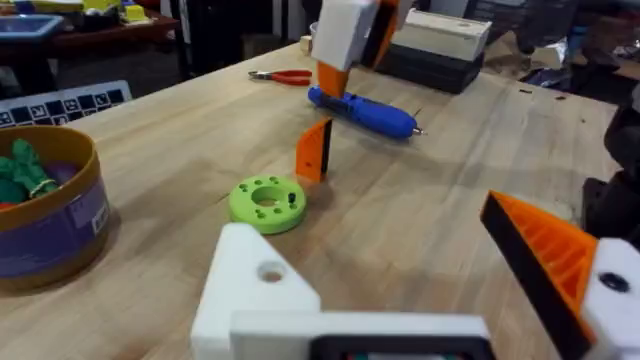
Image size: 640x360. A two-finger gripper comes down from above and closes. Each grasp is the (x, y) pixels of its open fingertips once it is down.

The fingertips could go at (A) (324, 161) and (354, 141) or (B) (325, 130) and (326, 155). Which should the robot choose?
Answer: B

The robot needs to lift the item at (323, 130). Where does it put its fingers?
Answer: [[293, 135], [332, 149]]

